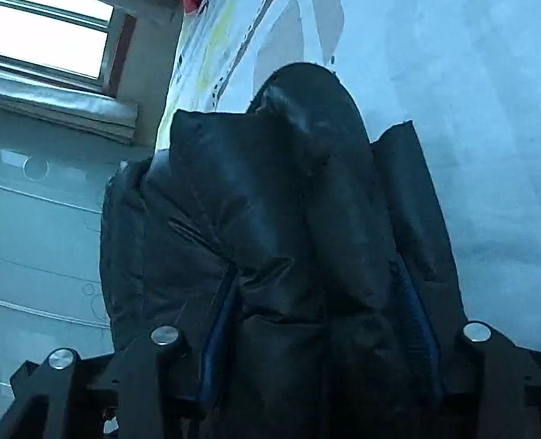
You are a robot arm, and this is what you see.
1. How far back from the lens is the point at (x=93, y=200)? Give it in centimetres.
226.8cm.
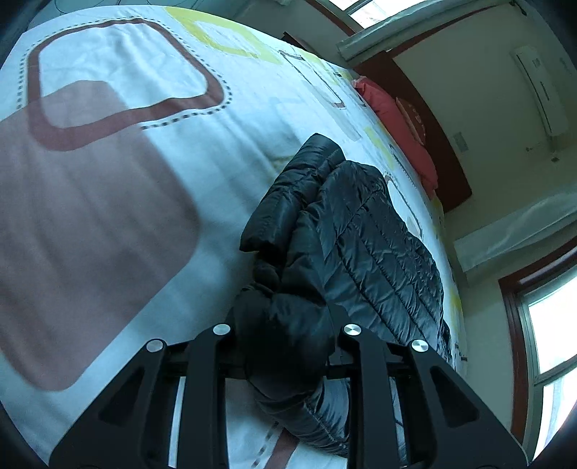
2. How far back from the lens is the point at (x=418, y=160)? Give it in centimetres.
119.6cm.
